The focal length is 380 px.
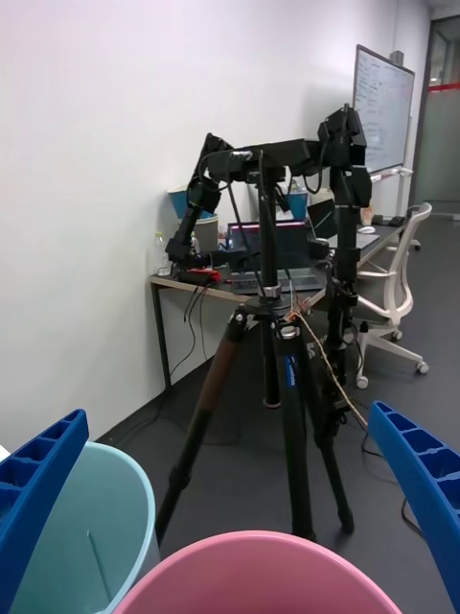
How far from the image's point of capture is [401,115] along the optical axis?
3.787 meters

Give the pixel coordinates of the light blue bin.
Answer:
(90, 532)

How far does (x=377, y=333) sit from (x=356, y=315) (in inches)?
16.71

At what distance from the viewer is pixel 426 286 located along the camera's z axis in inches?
132.30

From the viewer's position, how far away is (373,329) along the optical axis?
2339 millimetres

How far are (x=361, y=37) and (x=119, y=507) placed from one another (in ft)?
13.418

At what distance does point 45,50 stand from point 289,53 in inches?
67.39

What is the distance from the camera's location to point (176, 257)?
820 millimetres

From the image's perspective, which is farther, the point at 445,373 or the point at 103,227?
the point at 445,373

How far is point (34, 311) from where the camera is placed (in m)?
1.380

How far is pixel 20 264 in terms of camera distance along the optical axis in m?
1.309

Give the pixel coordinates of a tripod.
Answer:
(274, 385)

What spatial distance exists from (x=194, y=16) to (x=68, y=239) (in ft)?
3.930

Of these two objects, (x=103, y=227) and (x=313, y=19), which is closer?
(x=103, y=227)

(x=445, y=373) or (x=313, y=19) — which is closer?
(x=445, y=373)

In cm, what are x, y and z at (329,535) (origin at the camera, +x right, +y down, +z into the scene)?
(35.3, 77.2, 127.3)

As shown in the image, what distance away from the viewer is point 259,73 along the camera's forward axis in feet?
7.068

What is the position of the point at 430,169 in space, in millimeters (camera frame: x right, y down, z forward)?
(3298, -2265, 6000)

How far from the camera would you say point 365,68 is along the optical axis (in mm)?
2808
